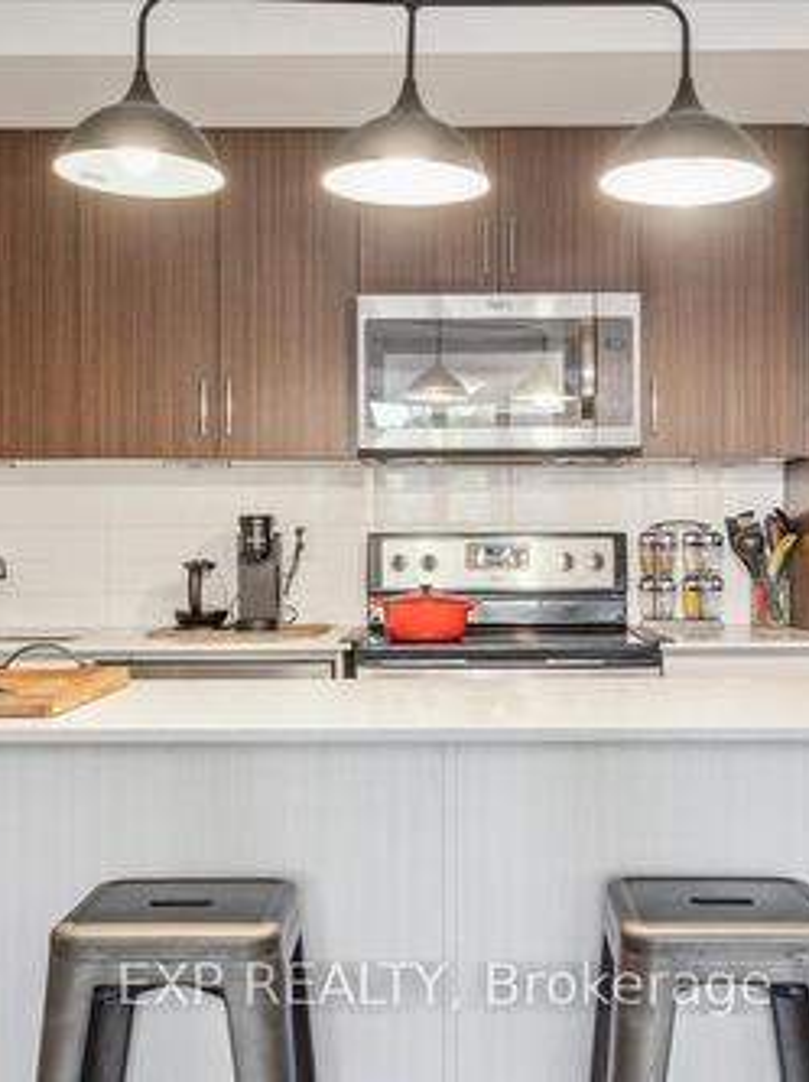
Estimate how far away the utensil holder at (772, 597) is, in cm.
367.8
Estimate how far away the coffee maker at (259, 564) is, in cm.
360.7
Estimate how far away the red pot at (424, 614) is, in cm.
327.1
